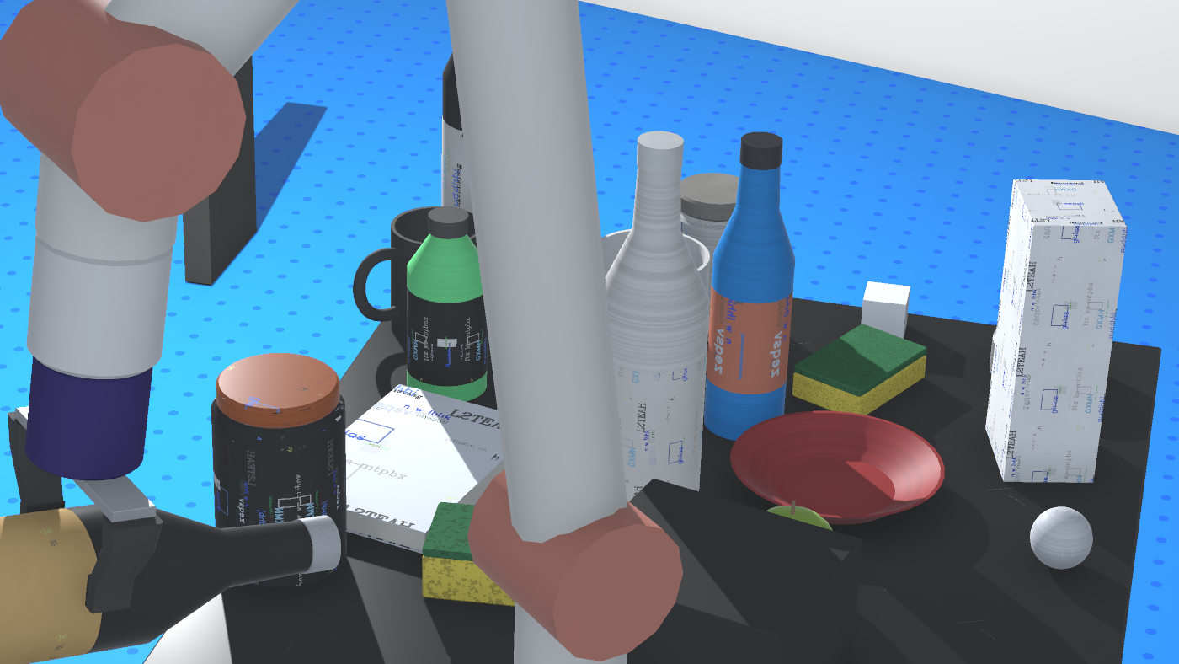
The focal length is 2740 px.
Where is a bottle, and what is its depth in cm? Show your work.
Location: (446, 311)
Endpoints: (447, 206), (447, 396)
Size in the image = 396 - 206 = 190 px
Real size ≈ 14.5 cm
Depth = focal length * real size / size in the image = 2740 * 14.5 / 190 = 209.1 cm
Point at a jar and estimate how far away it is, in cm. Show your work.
Location: (280, 448)
Endpoints: (213, 472), (345, 470)
Size in the image = sqrt((345 - 213)^2 + (472 - 470)^2) = 132 px
Real size ≈ 8.7 cm
Depth = focal length * real size / size in the image = 2740 * 8.7 / 132 = 180.6 cm
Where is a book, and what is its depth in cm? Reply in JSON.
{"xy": [417, 463], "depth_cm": 196.3}
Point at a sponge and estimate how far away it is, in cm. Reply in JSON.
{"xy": [859, 371], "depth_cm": 208.9}
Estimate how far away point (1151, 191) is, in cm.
425.2
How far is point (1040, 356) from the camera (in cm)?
195.4
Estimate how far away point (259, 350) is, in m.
3.689
